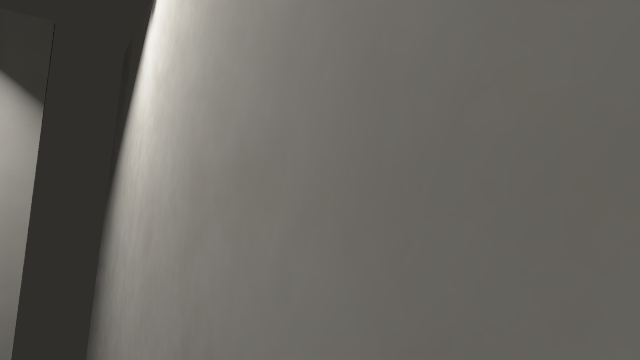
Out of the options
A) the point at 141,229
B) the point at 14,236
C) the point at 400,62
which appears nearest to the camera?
the point at 400,62

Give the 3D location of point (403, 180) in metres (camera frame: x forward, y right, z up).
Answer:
(0.296, 0.054, 0.000)

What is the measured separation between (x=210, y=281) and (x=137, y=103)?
1149mm

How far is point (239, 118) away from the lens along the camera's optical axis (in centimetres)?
60.0

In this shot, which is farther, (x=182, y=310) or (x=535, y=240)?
(x=182, y=310)

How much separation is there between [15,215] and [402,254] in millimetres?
2052

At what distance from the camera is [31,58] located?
1879 millimetres

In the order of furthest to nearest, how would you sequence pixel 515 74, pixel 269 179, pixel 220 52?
1. pixel 220 52
2. pixel 269 179
3. pixel 515 74

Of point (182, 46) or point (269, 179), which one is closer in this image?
point (269, 179)

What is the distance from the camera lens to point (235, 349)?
521 mm

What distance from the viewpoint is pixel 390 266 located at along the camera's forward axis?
0.297 meters

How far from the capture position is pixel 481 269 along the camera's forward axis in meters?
0.234

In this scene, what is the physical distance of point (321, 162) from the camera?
0.393 meters

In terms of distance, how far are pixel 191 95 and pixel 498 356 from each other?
0.764 metres

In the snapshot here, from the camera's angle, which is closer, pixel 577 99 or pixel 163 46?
pixel 577 99

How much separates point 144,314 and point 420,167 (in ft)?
3.065

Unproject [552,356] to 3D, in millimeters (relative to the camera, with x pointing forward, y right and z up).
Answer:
(196, 100, -76)

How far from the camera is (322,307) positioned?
36.5 cm

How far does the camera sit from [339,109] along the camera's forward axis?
0.377 metres

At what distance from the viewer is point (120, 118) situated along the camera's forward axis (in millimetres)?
2091

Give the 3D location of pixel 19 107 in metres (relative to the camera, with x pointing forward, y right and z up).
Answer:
(1.865, -1.228, 0.296)

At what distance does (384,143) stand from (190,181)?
0.549 meters

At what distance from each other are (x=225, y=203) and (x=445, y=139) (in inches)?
15.85
